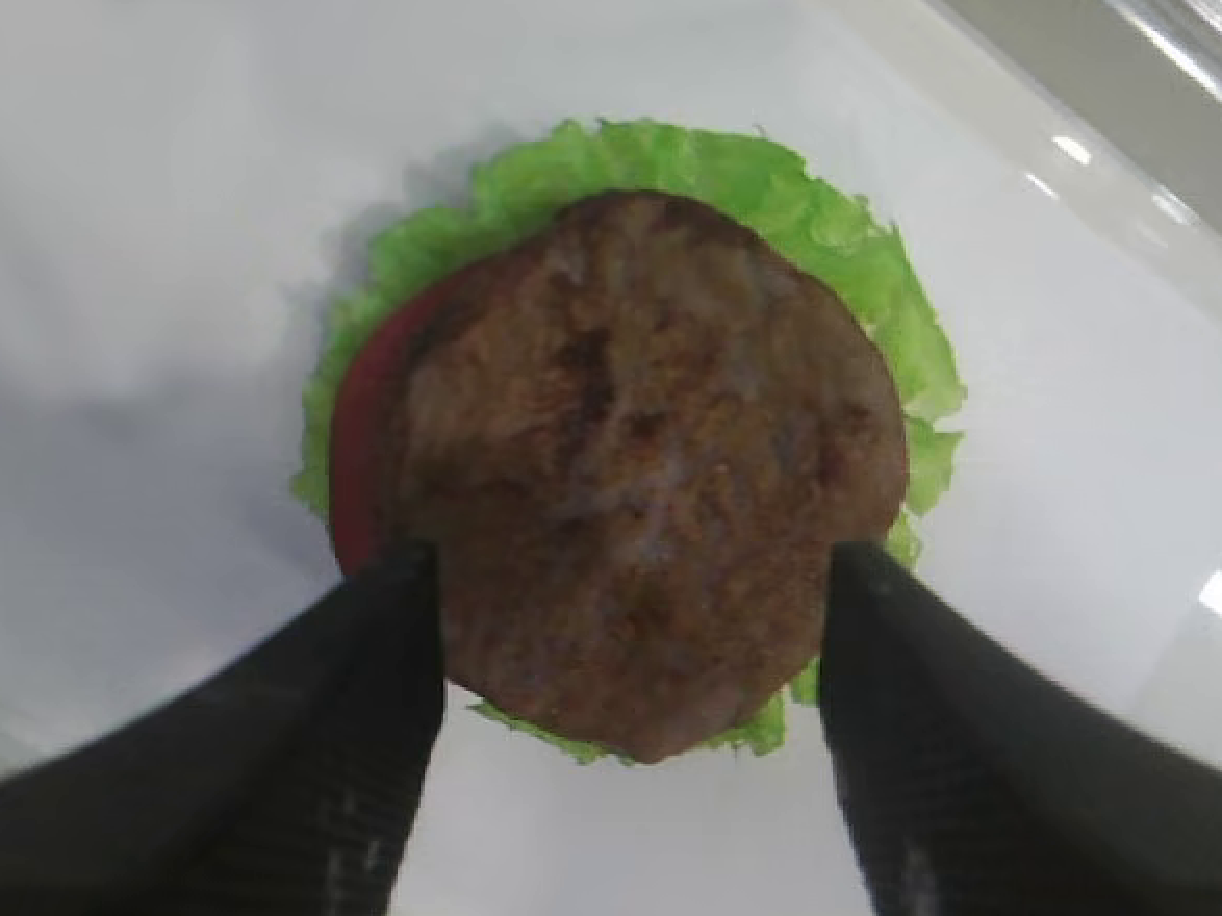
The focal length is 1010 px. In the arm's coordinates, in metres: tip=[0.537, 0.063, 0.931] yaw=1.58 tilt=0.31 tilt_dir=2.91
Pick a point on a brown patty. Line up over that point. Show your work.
Brown patty: pixel (646, 419)
Going straight down, the gripper lands at: (615, 540)
Offset right in the image ≈ 0.004 m
Offset up in the image ≈ 0.020 m
Image right, in the arm's axes = (cos(yaw), sin(yaw)) = (cos(1.58), sin(1.58)) = (-0.009, 1.000)
Image up, in the arm's axes = (-sin(yaw), cos(yaw)) = (-1.000, -0.009)
Move = offset right × image right + offset up × image up = 0.004 × (-0.009, 1.000) + 0.020 × (-1.000, -0.009) = (-0.020, 0.004) m
New position = tip + move = (0.537, 0.063) + (-0.020, 0.004) = (0.517, 0.067) m
Length of the move = √((-0.020)² + 0.004²) = 0.02040 m
Lined up to begin with (within 0.02 m)? 0.02040 ≥ 0.02, so no
